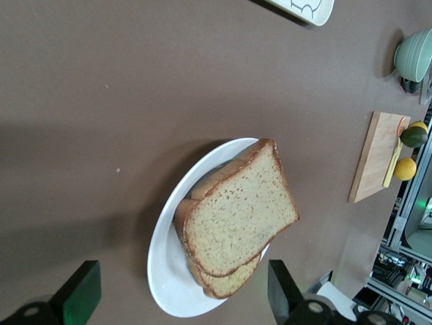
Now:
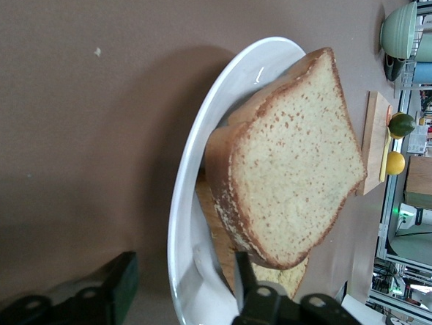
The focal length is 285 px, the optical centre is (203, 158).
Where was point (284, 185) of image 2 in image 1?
[222, 231]
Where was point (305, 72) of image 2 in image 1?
[247, 162]
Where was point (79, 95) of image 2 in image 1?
[108, 192]
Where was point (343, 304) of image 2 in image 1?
[321, 289]
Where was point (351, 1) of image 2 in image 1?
[346, 49]
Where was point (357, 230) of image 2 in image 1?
[350, 229]
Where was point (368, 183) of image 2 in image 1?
[363, 191]
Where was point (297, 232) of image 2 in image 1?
[230, 257]
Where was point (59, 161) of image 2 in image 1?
[99, 222]
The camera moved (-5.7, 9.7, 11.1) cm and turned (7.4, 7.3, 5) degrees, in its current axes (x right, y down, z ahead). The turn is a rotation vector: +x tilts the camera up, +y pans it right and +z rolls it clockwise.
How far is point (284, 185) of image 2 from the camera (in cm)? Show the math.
Match in image 1: (222, 231)
Lens distortion: small
Corrected for the turn = (222, 231) rotated by (-7.4, -7.3, -5) degrees = (194, 271)
Parallax in x = 194 - 284 = -90 px
Pixels from centre = 194 - 203 = -9 px
Depth = (focal length * move right - pixels from centre * move ahead) / parallax = (285 * (-5.7) - (-9) * 11.1) / (-90) = (-1624.5 - (-99.9)) / (-90) = -1524.6 / (-90) = 16.9 cm
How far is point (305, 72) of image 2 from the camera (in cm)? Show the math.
Match in image 1: (247, 162)
Lens distortion: small
Corrected for the turn = (247, 162) rotated by (-7.4, -7.3, -5) degrees = (212, 197)
Parallax in y = 197 - 72 = 125 px
Pixels from centre = 197 - 158 = 39 px
Depth = (focal length * move down - pixels from centre * move ahead) / parallax = (285 * 9.7 - 39 * 11.1) / 125 = (2764.5 - 432.9) / 125 = 2331.6 / 125 = 18.7 cm
